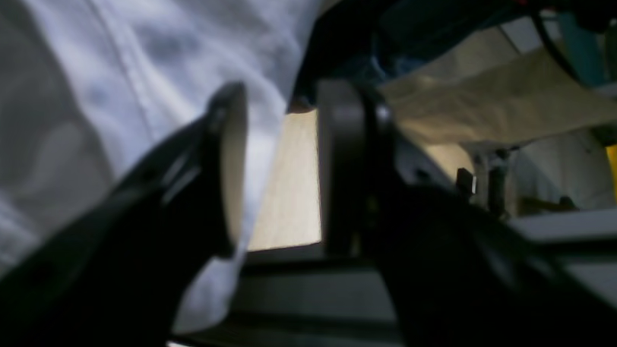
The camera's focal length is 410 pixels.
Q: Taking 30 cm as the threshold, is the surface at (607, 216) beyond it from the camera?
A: Nope
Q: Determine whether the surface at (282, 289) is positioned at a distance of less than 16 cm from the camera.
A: Nope
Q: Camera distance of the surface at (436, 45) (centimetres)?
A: 90.6 cm
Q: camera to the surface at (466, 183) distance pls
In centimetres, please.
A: 176.6 cm
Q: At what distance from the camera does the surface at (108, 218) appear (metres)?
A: 0.067 m
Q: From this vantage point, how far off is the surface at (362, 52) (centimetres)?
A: 99.1 cm
